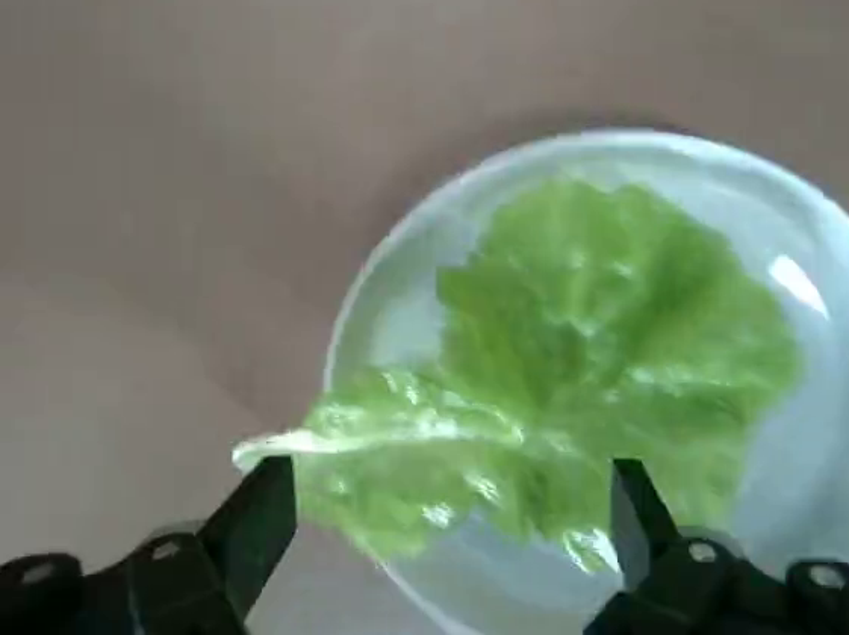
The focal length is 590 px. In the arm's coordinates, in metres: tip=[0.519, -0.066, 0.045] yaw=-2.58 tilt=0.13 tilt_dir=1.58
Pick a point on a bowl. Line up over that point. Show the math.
Bowl: pixel (842, 460)
Where the gripper would land: (468, 420)
Error right in the picture ≈ 0.118 m
Error up in the picture ≈ -0.015 m
Picture right, in the arm's axes = (cos(yaw), sin(yaw)) = (cos(-2.58), sin(-2.58)) = (-0.846, -0.533)
Picture up, in the arm's axes = (-sin(yaw), cos(yaw)) = (0.533, -0.846)
Move = error right · picture right + error up · picture up = 0.118 · (-0.846, -0.533) + (-0.015) · (0.533, -0.846) = (-0.108, -0.050) m
Target = tip + move = (0.519, -0.066) + (-0.108, -0.050) = (0.411, -0.116) m
Distance to move = √((-0.108)² + (-0.050)²) = 0.119 m
Lined up before moving (within 0.02 m)? 0.119 ≥ 0.02, so no
